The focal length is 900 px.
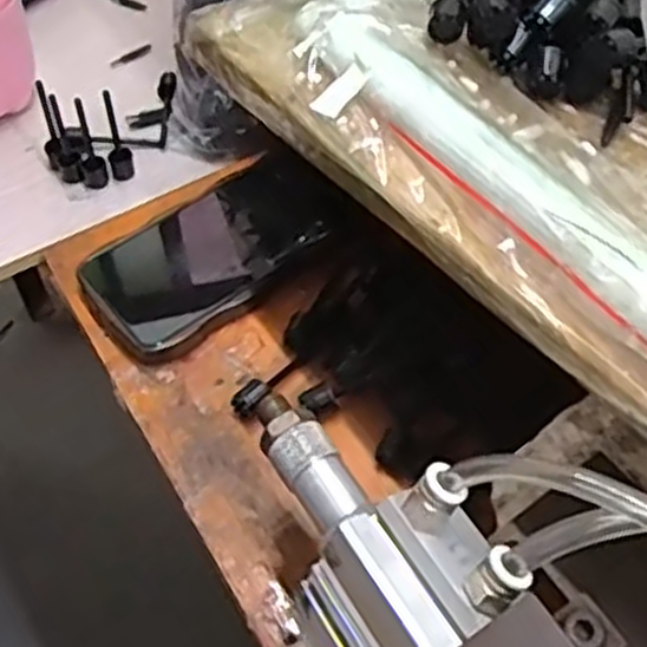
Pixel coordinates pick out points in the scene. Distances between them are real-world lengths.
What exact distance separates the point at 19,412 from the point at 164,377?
2.811 feet

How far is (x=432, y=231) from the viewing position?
327 millimetres

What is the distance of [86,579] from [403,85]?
920mm

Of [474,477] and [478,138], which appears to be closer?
[474,477]

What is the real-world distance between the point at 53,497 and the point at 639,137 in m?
0.977

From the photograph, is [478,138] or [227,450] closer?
[478,138]

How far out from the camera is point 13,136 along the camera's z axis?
559mm

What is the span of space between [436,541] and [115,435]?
0.945 metres

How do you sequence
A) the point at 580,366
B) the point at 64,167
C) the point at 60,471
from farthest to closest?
the point at 60,471 > the point at 64,167 > the point at 580,366

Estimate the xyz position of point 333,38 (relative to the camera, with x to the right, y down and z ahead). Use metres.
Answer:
(0.004, -0.119, 0.367)

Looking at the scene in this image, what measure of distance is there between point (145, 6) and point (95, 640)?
76.0 centimetres

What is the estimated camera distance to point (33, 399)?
124.4cm

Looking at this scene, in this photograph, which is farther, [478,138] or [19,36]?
[19,36]

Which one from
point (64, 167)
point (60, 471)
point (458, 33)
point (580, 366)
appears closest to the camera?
point (580, 366)

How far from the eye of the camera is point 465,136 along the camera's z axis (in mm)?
332

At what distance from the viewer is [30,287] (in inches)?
54.40

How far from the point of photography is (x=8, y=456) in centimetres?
118.6

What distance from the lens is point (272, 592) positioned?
0.385m

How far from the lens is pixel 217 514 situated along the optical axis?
40.6cm

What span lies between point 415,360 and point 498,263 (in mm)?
123

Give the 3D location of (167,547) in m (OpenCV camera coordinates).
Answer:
(-0.194, 0.273, 1.127)

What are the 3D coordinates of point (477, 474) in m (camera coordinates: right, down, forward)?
(0.047, 0.046, 0.292)

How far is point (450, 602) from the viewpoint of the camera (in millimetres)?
289
